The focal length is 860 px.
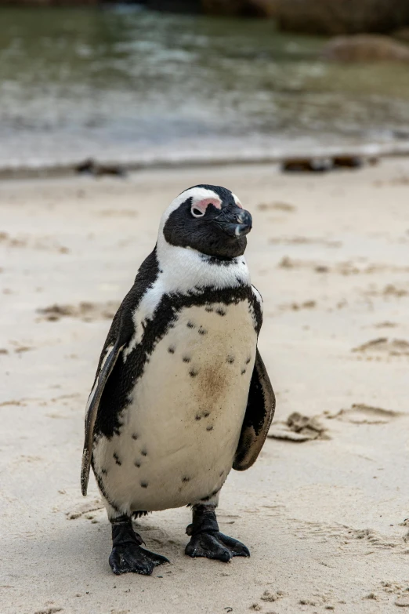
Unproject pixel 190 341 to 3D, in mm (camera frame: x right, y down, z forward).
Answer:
(-40, 95, 2373)

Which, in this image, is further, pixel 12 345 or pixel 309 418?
pixel 12 345

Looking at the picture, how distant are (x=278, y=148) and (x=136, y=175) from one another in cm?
276

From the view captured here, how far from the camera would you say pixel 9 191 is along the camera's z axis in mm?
8461

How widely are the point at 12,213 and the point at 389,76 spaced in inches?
541

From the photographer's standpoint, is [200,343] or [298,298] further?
[298,298]

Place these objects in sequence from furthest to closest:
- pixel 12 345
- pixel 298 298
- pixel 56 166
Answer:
pixel 56 166 → pixel 298 298 → pixel 12 345

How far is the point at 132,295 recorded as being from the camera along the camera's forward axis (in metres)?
2.51

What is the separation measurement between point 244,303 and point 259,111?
1258cm

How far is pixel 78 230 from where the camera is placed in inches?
264

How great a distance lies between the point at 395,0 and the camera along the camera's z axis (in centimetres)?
2738

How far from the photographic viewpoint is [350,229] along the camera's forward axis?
6867 millimetres

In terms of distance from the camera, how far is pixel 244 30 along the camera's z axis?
29938 millimetres

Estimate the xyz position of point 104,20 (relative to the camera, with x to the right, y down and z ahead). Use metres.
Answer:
(-3.67, -10.50, 31.73)

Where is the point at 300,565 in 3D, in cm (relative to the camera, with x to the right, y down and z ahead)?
(27, 73, 245)

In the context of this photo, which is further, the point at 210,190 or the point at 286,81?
the point at 286,81

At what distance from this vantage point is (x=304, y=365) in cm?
411

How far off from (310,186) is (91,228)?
2.98 metres

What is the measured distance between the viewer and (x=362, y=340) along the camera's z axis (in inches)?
173

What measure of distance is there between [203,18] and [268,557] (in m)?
33.9

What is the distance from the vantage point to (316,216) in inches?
291

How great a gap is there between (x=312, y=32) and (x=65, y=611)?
28.2 metres

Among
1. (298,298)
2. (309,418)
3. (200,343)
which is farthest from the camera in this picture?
(298,298)
